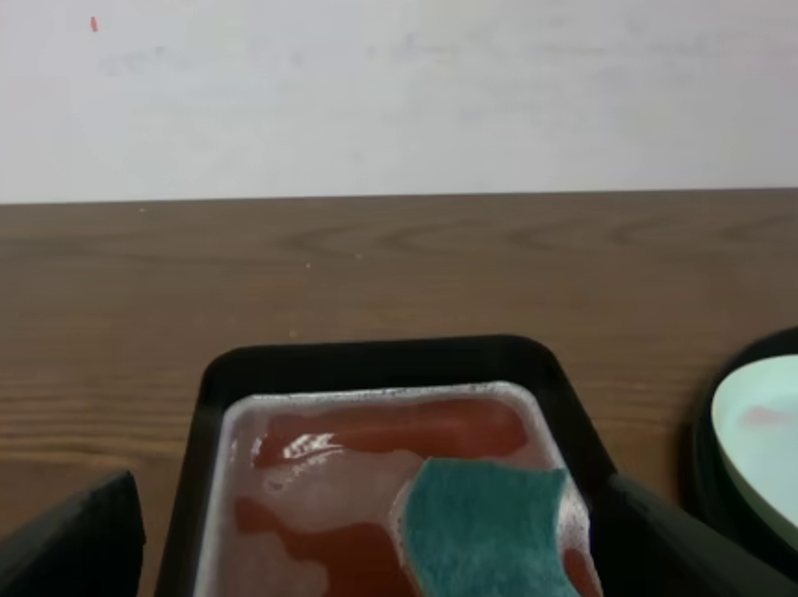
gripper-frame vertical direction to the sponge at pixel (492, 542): Down.
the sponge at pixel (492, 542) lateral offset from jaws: Right 0.050 m.
